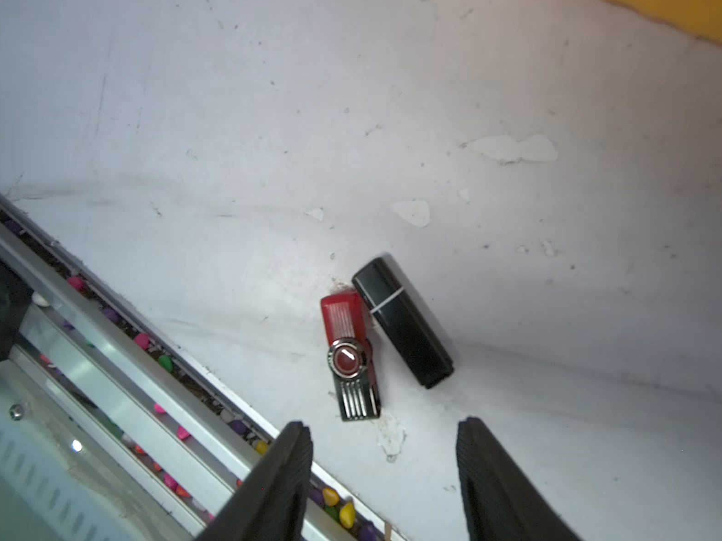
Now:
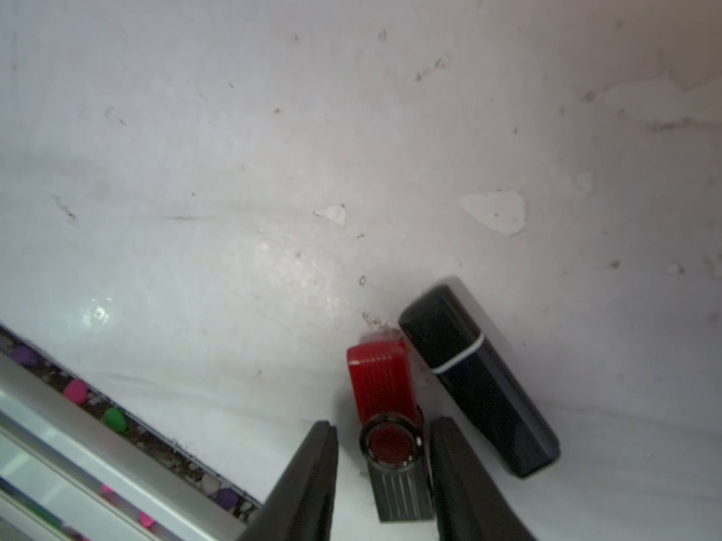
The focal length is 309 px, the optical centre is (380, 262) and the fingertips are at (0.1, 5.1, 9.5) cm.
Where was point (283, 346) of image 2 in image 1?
[281, 299]
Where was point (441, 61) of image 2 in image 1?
[379, 125]
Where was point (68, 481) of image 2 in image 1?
[132, 401]
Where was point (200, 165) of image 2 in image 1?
[239, 183]
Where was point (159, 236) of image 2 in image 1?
[210, 227]
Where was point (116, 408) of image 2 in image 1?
[166, 355]
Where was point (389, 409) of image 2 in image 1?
[344, 338]
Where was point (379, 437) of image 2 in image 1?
[339, 355]
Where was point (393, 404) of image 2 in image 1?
[347, 335]
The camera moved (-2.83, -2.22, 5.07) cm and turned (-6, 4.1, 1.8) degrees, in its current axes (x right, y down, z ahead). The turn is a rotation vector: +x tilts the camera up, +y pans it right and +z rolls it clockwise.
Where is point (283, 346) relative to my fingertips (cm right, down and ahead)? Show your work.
Same point in image 1: (281, 299)
Lens distortion: small
With the camera's turn undone = (281, 299) rotated by (6, -4.1, -1.8) degrees = (258, 270)
Disparity in y = 270 − 346 = -76 px
Pixels from centre = 270 − 262 = 8 px
Depth = (focal length × move down − pixels from centre × move ahead) ÷ disparity = (309 × (-2.22) − 8 × 5.07) ÷ (-76) = (-685.98 − 40.56) ÷ (-76) = -726.54 ÷ (-76) = 9.6 cm
Right of the camera ≈ -3.0 cm
Down from the camera ≈ 2.4 cm
Offset = (right, down, depth) − fingertips = (-3.0, 2.4, 9.6) − (0.1, 5.1, 9.5) = (-3.1, -2.7, 0.1) cm
Between the fingers? no
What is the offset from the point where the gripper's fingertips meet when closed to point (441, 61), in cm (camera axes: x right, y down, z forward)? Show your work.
Same point in image 1: (379, 125)
Lens distortion: small
With the camera's turn undone = (379, 125) rotated by (6, -4.1, -1.8) degrees = (351, 84)
Disparity in x = 351 − 441 = -90 px
Pixels from centre = 351 − 380 = -29 px
Depth = (focal length × move right − pixels from centre × move ahead) ÷ disparity = (309 × (-2.83) − (-29) × 5.07) ÷ (-90) = (-874.47 − (-147.03)) ÷ (-90) = -727.44 ÷ (-90) = 8.1 cm
Right of the camera ≈ 1.6 cm
Down from the camera ≈ -4.9 cm
Offset = (right, down, depth) − fingertips = (1.6, -4.9, 8.1) − (0.1, 5.1, 9.5) = (1.5, -10.0, -1.4) cm
Between the fingers? no
